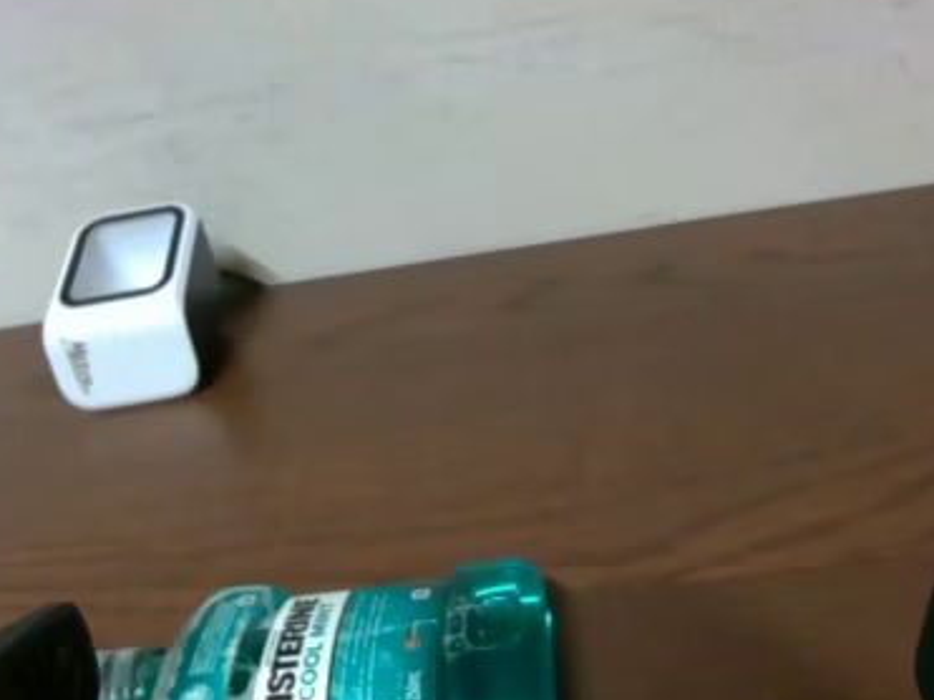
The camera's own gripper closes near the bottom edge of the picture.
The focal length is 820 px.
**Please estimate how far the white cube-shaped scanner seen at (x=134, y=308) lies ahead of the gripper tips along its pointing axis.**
370 millimetres

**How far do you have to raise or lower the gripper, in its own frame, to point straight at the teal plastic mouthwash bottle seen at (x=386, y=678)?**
Down 119 millimetres

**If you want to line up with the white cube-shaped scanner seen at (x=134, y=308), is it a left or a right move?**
Left

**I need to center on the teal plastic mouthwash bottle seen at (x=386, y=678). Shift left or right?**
Left

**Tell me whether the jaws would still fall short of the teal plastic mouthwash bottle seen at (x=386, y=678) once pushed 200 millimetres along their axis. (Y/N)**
N

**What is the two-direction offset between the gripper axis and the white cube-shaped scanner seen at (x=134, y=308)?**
Left 207 millimetres / down 91 millimetres

